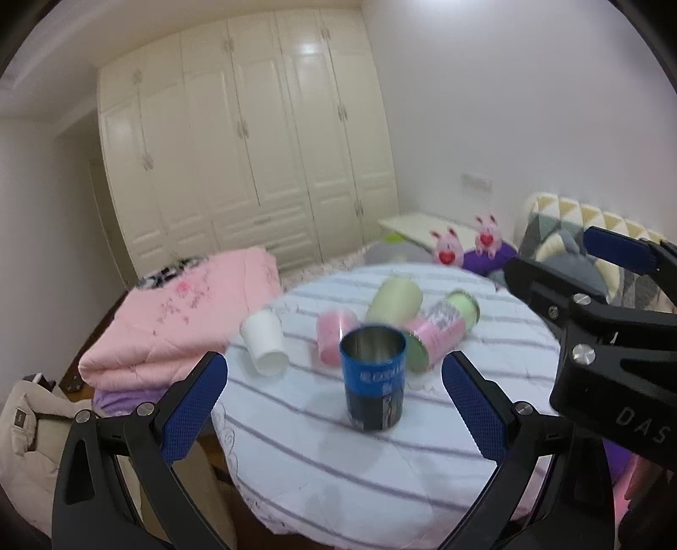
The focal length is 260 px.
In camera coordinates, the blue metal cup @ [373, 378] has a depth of 0.220 m.
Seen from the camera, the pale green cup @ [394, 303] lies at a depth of 0.382 m.
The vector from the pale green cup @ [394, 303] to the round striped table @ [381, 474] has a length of 0.243 m.
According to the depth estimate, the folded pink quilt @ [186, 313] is 0.906 m from the camera.
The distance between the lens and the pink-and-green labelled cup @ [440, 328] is 0.311 m.
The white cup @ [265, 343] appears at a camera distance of 0.356 m.
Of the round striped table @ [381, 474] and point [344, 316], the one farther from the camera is point [344, 316].
